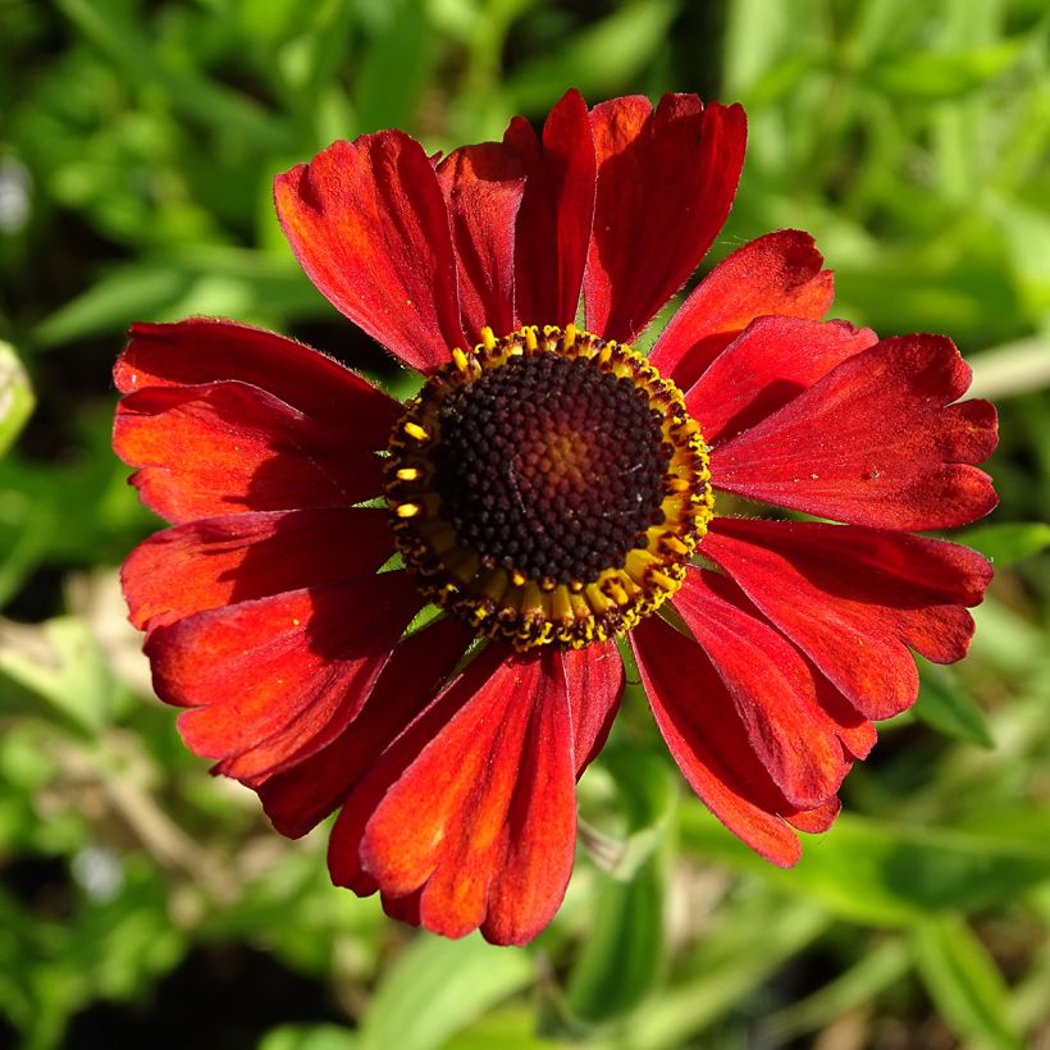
Width of the domed disc floret please.
Answer:
about 19 mm
Is the red flower's width under 100 mm? True or false?
Answer:
true
wondering how long the orange-tinged petal at 872,443 is
Answer:
about 17 mm
Please report the distance between the lens and the green leaf at 628,894.
Answer:
about 145 mm
How wide do my fingers need to spread to hold the orange-tinged petal at 872,443?
Answer:
about 11 mm
Planning a pinch grasp on the red petal at 484,804: how wide is it?
Answer:
about 13 mm
Estimate the yellow pollen ring's real width, not how big it looks in the image.
Answer:
about 20 mm
